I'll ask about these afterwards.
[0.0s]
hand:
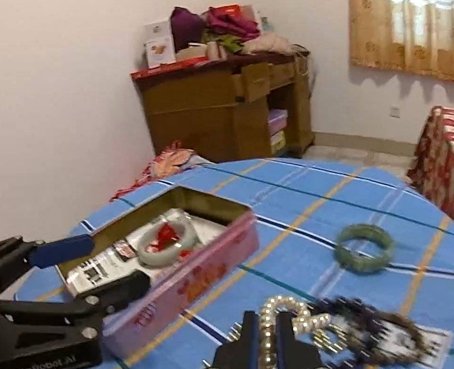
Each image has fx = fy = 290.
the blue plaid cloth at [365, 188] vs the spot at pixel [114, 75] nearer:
The blue plaid cloth at [365, 188]
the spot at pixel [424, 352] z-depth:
14.3 cm
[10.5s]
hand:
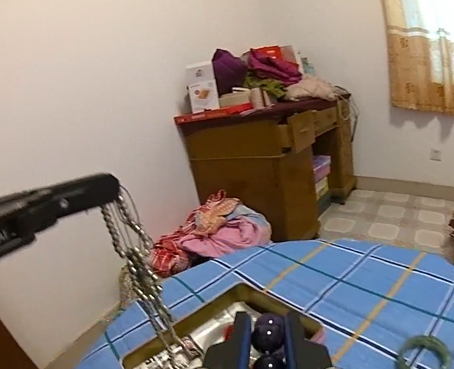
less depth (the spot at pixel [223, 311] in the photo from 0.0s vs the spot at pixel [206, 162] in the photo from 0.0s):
The spot at pixel [223, 311] in the photo from 0.0s
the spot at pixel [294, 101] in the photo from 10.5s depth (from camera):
147.7 cm
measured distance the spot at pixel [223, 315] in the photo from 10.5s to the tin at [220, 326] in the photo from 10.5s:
2.8 cm
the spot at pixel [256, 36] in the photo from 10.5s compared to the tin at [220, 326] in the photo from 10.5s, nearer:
The tin at [220, 326] in the photo from 10.5s
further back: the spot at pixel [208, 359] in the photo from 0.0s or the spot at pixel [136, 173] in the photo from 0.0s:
The spot at pixel [136, 173] in the photo from 0.0s
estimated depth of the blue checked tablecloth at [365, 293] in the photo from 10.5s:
33.1 cm
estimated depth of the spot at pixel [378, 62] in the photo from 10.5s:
174.4 cm
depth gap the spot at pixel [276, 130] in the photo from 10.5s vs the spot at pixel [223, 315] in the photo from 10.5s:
83.4 cm
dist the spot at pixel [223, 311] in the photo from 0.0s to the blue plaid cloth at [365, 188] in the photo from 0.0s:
25.5 cm
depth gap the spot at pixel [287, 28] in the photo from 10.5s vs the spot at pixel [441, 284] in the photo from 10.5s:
177.2 cm
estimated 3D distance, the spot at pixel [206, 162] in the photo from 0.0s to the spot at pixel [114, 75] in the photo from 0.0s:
66.6 cm
